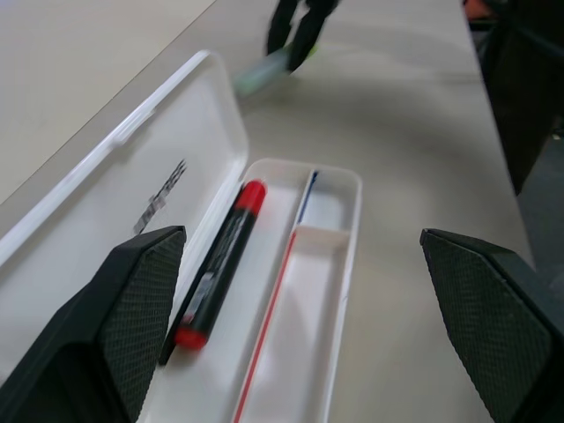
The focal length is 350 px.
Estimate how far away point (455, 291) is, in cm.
8.4
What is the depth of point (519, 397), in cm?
6.2
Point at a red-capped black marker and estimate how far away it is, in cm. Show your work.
Location: (216, 272)
Edges: (206, 258), (235, 269)
Size in pixels = sqrt((235 - 206)^2 + (269 - 258)^2) = 31 px
True size: about 1.8 cm
Distance from the camera = focal length * true size / size in pixels = 350 * 1.8 / 31 = 20.3 cm
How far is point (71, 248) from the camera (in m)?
0.132
